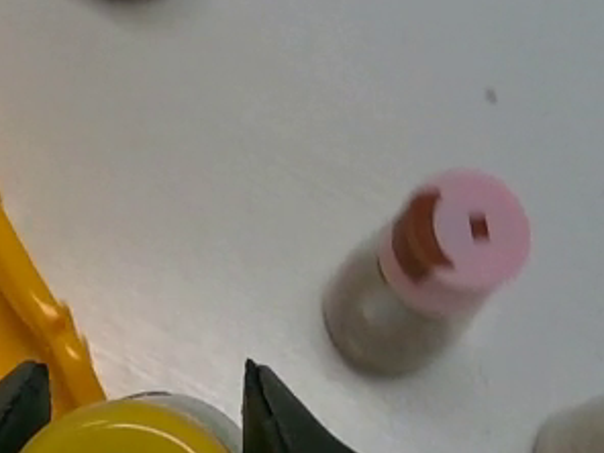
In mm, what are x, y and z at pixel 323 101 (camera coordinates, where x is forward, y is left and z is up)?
(439, -10, 66)

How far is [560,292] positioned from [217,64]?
212mm

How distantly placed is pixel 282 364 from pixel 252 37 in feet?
0.60

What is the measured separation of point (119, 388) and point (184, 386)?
31mm

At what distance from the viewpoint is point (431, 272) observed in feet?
0.97

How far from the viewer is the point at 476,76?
46.1 cm

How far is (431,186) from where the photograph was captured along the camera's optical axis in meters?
0.31

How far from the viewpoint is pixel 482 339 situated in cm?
40.2

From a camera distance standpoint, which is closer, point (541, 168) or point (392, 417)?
point (392, 417)

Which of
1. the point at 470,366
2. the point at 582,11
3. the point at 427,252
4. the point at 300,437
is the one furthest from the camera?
the point at 582,11

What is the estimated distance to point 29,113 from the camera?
0.41m

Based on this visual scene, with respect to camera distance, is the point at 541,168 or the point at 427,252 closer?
the point at 427,252

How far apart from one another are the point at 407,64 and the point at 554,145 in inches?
3.50

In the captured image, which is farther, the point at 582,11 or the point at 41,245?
the point at 582,11

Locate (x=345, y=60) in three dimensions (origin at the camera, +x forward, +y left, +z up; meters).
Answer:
(0.452, -0.022, 0.090)

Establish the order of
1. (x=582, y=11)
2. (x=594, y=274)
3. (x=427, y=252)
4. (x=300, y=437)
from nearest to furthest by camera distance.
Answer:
(x=300, y=437), (x=427, y=252), (x=594, y=274), (x=582, y=11)

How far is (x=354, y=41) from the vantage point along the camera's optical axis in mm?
457

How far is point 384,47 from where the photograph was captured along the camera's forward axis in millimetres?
459

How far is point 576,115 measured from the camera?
0.46m

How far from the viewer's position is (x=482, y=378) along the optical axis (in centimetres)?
39.4

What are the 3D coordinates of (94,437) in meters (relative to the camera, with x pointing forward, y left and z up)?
(0.096, 0.026, -0.026)

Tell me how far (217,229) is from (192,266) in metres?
0.02
